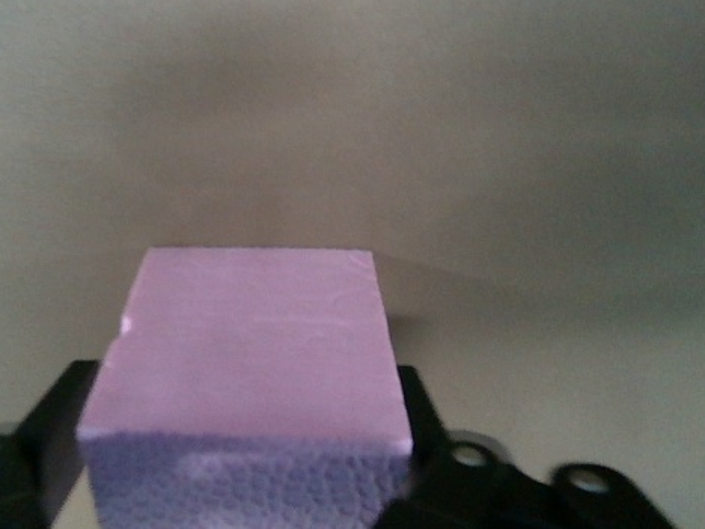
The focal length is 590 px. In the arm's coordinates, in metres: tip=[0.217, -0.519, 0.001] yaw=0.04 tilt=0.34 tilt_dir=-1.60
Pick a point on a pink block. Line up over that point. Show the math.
Pink block: pixel (244, 327)
Where the gripper would land: (246, 372)
Error right in the picture ≈ 0.005 m
Error up in the picture ≈ 0.045 m
Picture right, in the arm's axes = (cos(yaw), sin(yaw)) = (cos(0.04), sin(0.04)) = (0.999, 0.040)
Picture up, in the arm's axes = (-sin(yaw), cos(yaw)) = (-0.040, 0.999)
Move = error right · picture right + error up · picture up = 0.005 · (0.999, 0.040) + 0.045 · (-0.040, 0.999) = (0.003, 0.045) m
New position = tip + move = (0.217, -0.519) + (0.003, 0.045) = (0.220, -0.474) m
Distance to move = √(0.003² + 0.045²) = 0.045 m
Lined up already (within 0.02 m)? 0.045 ≥ 0.02, so no
